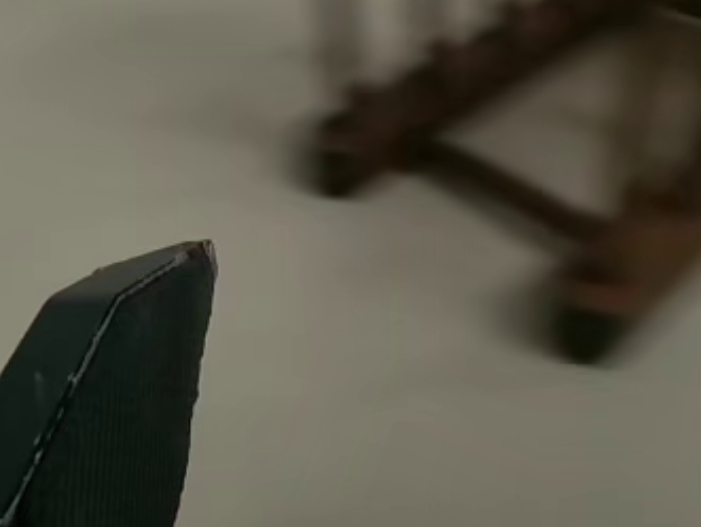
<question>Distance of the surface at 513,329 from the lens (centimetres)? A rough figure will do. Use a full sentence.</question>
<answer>The surface at 513,329 appears at a camera distance of 22 centimetres.</answer>
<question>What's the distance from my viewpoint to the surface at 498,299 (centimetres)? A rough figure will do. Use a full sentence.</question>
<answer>The z-distance from the camera to the surface at 498,299 is 23 centimetres.</answer>
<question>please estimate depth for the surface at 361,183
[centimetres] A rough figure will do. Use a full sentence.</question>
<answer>The distance from the camera to the surface at 361,183 comes out to 27 centimetres.</answer>
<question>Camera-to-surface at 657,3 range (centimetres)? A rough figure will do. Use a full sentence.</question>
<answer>The camera sees the surface at 657,3 at a depth of 34 centimetres.</answer>
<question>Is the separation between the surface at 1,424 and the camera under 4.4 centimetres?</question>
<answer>no</answer>
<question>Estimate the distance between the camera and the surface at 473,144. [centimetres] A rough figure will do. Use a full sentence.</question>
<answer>The range from the camera to the surface at 473,144 is 28 centimetres.</answer>
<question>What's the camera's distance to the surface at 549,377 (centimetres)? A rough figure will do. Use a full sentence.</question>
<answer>Measured from the camera, the surface at 549,377 is 21 centimetres away.</answer>
